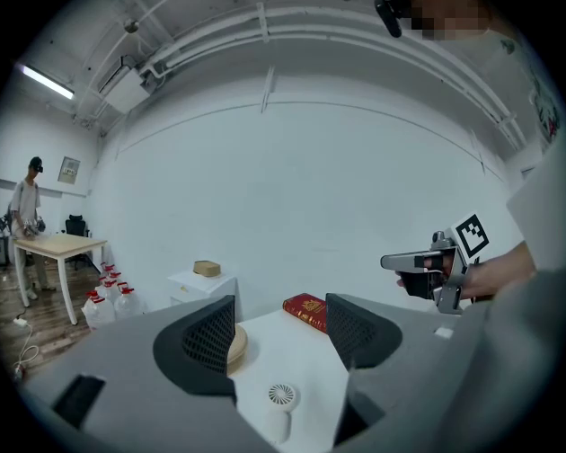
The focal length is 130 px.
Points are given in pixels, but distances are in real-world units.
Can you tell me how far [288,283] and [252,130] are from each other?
1103mm

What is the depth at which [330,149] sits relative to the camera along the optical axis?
2.636ft

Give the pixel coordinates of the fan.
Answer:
(281, 397)

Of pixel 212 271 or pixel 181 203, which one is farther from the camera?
pixel 181 203

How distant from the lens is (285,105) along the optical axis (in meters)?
0.862

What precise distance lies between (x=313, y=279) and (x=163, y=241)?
1.229 m

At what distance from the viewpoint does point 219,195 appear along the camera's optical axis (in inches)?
34.61

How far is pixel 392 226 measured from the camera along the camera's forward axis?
729 millimetres

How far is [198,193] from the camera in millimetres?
904

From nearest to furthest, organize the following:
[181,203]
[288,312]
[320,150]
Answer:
1. [288,312]
2. [320,150]
3. [181,203]

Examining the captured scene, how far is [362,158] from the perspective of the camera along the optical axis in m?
0.773

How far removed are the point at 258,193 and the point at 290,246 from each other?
15.36 inches

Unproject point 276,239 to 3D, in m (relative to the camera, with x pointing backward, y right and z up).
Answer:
(-0.814, -0.041, -0.079)

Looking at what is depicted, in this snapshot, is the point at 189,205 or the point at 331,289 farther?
the point at 189,205

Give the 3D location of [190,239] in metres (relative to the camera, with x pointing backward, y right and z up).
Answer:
(-0.891, -0.689, -0.096)

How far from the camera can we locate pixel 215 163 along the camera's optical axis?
90.2 centimetres

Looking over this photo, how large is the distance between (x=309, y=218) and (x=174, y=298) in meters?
0.884

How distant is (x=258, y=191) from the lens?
33.28 inches
